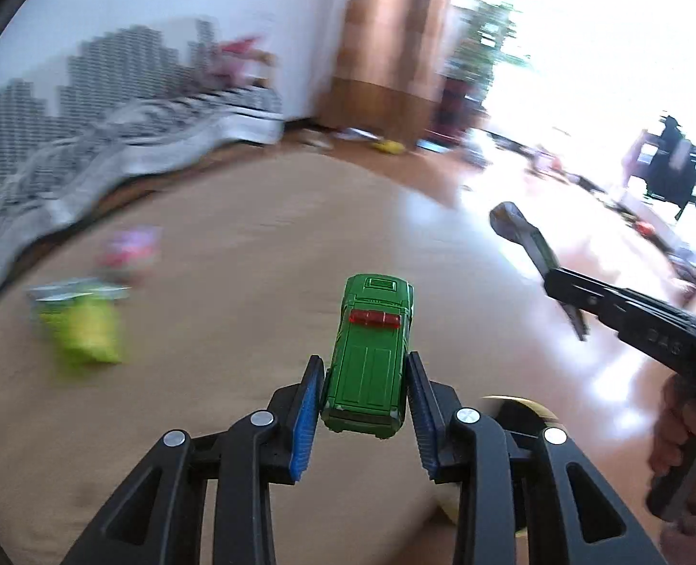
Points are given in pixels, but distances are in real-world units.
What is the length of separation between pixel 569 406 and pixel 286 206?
41.7cm

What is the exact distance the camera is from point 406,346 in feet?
0.37

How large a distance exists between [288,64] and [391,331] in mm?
2157

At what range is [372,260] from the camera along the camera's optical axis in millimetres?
326

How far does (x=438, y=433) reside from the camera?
0.232 ft

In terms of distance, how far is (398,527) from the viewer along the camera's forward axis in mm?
141

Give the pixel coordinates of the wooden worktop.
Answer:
(226, 276)

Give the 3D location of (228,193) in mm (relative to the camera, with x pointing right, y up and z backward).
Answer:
(-184, 137, -411)

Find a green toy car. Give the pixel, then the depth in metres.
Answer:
[370, 349], 0.110 metres

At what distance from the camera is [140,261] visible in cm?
28.0

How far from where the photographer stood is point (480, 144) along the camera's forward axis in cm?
199.9

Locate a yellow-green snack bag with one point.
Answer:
(84, 330)

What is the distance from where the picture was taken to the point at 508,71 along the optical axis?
6.434 ft

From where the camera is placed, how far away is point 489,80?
6.193 feet

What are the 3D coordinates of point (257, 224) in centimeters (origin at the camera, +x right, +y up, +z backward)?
(-11.5, 7.3, -35.5)

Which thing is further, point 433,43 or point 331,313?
point 433,43

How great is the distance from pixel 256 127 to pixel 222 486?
1.16m

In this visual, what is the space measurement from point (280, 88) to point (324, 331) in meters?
2.04

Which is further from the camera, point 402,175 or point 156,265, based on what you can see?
point 402,175
